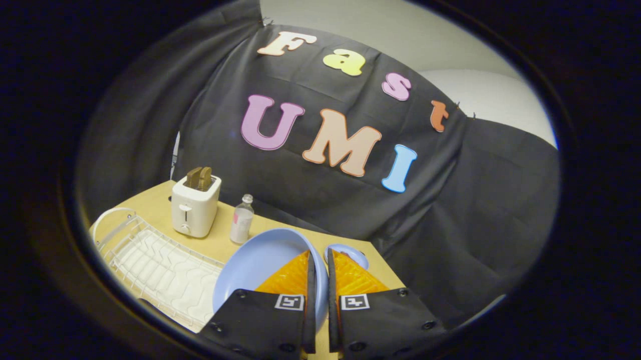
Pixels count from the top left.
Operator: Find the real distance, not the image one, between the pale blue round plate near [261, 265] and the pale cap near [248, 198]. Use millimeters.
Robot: 263 millimeters.
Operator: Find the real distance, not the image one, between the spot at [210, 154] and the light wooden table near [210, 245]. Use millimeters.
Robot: 532 millimeters.
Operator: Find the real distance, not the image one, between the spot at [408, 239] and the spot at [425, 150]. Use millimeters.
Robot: 681 millimeters.
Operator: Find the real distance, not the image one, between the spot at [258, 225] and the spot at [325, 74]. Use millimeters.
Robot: 877 millimeters.
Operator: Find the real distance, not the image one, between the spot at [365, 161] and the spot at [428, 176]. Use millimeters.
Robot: 426 millimeters.
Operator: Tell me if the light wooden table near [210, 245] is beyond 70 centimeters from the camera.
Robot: No.
